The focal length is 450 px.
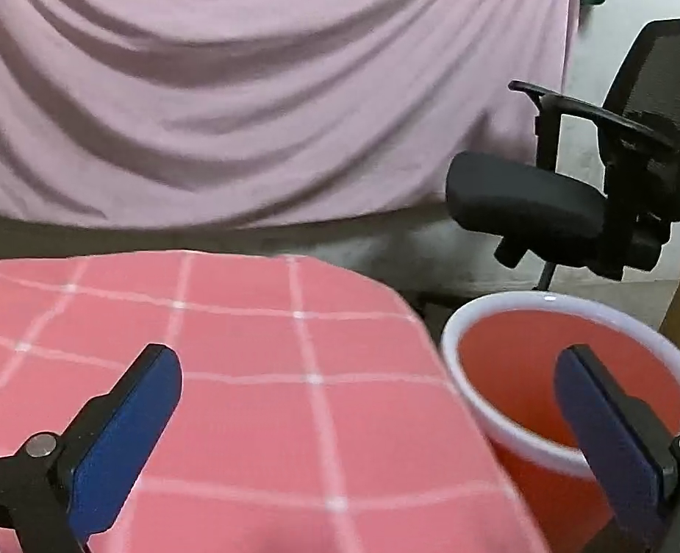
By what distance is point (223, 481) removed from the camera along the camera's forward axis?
20.9cm

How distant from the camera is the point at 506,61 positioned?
1082mm

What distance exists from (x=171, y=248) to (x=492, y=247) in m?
0.997

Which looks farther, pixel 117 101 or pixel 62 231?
pixel 62 231

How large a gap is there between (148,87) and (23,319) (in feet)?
2.743

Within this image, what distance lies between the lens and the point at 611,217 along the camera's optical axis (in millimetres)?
623

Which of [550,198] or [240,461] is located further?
[550,198]

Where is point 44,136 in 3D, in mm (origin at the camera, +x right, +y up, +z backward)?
(-740, 320, -906)

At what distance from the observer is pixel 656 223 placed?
0.761 m

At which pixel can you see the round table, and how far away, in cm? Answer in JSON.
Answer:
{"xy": [228, 387], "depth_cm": 28.1}

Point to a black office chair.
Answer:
(603, 167)

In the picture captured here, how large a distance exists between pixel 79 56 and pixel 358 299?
3.056ft

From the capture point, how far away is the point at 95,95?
898 mm

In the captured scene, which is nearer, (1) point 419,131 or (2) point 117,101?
(2) point 117,101

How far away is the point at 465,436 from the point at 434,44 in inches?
41.22

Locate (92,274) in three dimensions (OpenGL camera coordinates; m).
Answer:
(-0.231, -0.004, -0.377)

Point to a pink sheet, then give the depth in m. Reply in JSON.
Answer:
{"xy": [243, 42], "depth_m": 0.928}

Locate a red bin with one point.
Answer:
[544,387]

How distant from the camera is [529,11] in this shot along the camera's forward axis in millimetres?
1019

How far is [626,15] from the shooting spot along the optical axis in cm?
110.9

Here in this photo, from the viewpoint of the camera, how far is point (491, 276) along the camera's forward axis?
1.477 metres
